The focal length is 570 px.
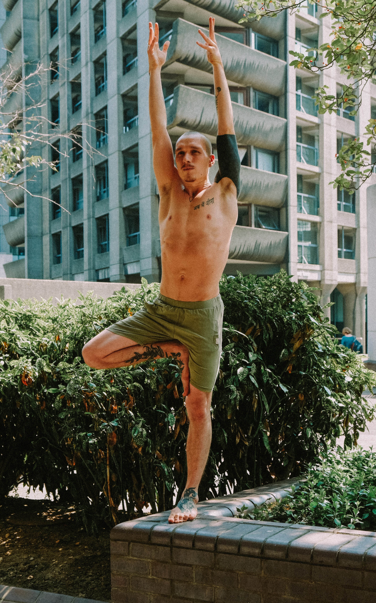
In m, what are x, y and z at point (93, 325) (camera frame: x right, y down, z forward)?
(-0.77, 0.20, 4.64)

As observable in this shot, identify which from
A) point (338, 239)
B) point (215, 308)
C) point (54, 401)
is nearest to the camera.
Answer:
point (215, 308)

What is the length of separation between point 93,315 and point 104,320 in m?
0.13

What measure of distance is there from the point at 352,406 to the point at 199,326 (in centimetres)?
178

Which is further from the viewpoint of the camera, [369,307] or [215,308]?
[369,307]

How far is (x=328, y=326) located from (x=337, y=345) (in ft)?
0.79

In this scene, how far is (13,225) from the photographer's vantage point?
4153cm

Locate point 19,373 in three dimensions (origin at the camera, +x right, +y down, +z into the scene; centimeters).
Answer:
(-133, 58, 452)

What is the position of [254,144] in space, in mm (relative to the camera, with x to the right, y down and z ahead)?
(3258, -7668, 27766)

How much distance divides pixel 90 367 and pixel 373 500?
7.11ft

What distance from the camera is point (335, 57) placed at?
5.43 meters

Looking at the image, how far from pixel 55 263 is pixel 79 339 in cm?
3346

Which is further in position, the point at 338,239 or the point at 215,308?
the point at 338,239

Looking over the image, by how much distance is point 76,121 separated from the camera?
3347 centimetres

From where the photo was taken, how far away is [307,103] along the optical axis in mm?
30438

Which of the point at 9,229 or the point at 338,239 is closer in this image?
the point at 338,239

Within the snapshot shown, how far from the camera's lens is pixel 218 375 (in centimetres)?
433

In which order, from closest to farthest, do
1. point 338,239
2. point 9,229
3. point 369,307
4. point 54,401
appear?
point 54,401
point 369,307
point 338,239
point 9,229

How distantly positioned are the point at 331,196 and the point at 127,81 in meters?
12.3

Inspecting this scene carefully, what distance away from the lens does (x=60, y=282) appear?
37.8 feet

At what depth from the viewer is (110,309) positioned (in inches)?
186

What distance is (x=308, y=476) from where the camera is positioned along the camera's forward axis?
4156mm

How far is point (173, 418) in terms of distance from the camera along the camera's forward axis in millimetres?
4082
